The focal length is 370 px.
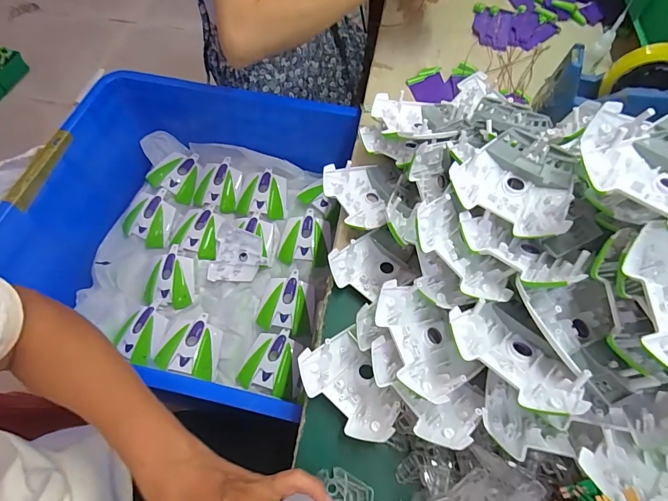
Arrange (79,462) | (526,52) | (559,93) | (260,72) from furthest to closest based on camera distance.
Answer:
(260,72), (526,52), (559,93), (79,462)

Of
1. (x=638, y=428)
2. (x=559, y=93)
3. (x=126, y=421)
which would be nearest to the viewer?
(x=638, y=428)

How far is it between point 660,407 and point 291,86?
67.8cm

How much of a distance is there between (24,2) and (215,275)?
231.5 cm

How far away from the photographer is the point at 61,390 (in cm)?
32.4

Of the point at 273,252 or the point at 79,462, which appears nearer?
the point at 79,462

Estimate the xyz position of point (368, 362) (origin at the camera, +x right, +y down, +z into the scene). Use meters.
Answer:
(0.034, 0.112, 0.371)

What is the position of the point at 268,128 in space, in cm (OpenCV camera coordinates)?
(-12.8, -23.7, 72.0)

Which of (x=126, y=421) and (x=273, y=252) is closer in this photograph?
(x=126, y=421)

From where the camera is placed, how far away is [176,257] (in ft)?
2.06

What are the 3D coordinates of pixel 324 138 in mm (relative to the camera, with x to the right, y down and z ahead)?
(-18, -213, 707)

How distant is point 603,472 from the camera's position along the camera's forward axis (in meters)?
0.25

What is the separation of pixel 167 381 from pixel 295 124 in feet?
1.59

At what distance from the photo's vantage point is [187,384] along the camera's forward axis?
1.365 feet

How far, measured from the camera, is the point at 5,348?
12.07 inches

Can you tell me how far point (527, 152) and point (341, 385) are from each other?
0.28 m

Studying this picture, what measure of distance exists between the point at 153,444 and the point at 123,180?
57.5 centimetres

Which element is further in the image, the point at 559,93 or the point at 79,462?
the point at 559,93

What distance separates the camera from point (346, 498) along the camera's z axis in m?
0.32

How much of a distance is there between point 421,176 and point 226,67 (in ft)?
1.66

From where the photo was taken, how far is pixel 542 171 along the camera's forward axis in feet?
1.12

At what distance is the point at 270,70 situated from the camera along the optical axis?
686 mm

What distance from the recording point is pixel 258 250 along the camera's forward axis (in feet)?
2.12
